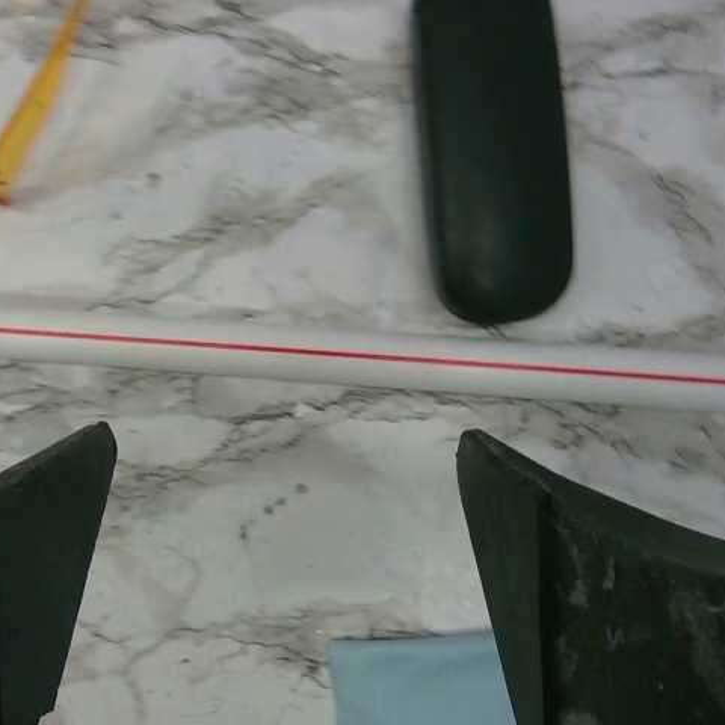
[request] How far away does the white pipe rail at (x=301, y=357) sit from the point where this was shot?
[reply] The white pipe rail at (x=301, y=357) sits about 26.3 centimetres away.
[request] For alignment with the black oval case at (x=493, y=150), is a left correction of the hand required?
[reply] no
[request] Left/right offset of the white pipe rail at (x=301, y=357) with respect to the end effector?
[reply] My estimate is 0.5 centimetres right.
[request] How far do I shift left or right to line up with the light blue cloth at (x=422, y=681)?
[reply] 6.1 centimetres right to line up with the light blue cloth at (x=422, y=681).
[request] How far should the end effector advance along its axis to be level with the black oval case at (x=493, y=150)?
[reply] The black oval case at (x=493, y=150) is 14.4 centimetres ahead.
